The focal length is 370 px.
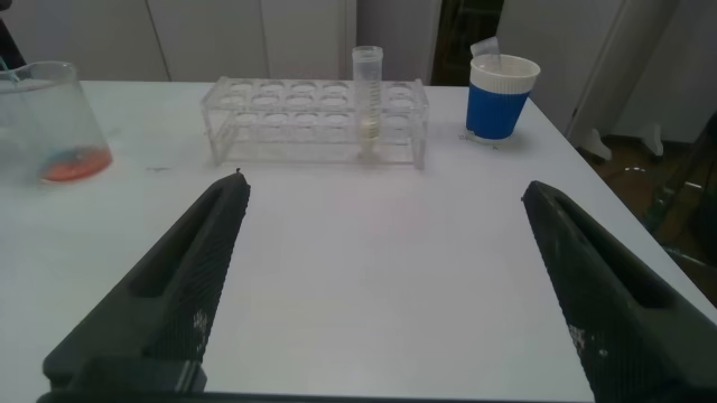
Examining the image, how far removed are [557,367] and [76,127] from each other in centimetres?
47.9

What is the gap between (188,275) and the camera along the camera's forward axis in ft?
0.27

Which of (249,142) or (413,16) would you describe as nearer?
(249,142)

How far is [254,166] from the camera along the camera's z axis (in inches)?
16.30

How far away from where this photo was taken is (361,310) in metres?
0.27

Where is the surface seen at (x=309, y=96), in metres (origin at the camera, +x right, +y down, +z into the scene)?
(-0.053, -0.124, 0.415)

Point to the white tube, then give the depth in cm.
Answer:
[368, 95], 37.7 cm

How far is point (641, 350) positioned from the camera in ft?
0.23

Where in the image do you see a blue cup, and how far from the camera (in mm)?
[501,100], 415 mm

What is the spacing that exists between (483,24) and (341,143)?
98.80 inches

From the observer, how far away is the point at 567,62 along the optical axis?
1420 millimetres

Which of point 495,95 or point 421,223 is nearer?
point 421,223

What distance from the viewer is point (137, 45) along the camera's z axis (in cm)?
129.3

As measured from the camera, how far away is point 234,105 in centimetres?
39.0

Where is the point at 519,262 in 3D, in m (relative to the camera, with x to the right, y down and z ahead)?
(0.139, 0.048, 0.308)

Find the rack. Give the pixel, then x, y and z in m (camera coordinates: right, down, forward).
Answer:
(314, 118), at (-0.045, -0.095, 0.396)

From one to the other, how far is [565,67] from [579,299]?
65.14 inches

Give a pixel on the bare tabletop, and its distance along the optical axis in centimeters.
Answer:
(381, 224), 34.2 centimeters

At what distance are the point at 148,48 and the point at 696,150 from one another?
1.73 meters

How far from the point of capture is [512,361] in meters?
0.24

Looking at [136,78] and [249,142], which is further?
[136,78]
